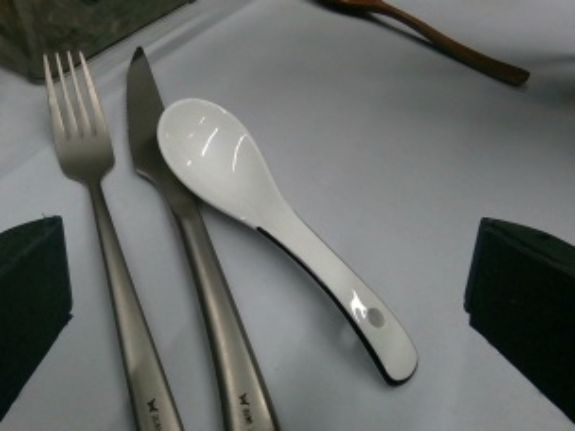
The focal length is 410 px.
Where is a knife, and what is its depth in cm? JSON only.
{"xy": [248, 413], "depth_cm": 11.7}
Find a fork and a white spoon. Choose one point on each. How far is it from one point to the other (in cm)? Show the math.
Fork: at (82, 138), depth ~ 18.5 cm
White spoon: at (212, 155), depth ~ 16.9 cm
Gap in the image plane ~ 6.1 cm
Depth gap = 18.5 - 16.9 = 1.6 cm
Total distance = sqrt(gap in the image plane**2 + depth gap**2) = sqrt(6.1**2 + 1.6**2) = 6.3 cm
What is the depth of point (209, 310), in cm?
13.7
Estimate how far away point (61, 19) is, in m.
0.201
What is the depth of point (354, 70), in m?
0.257
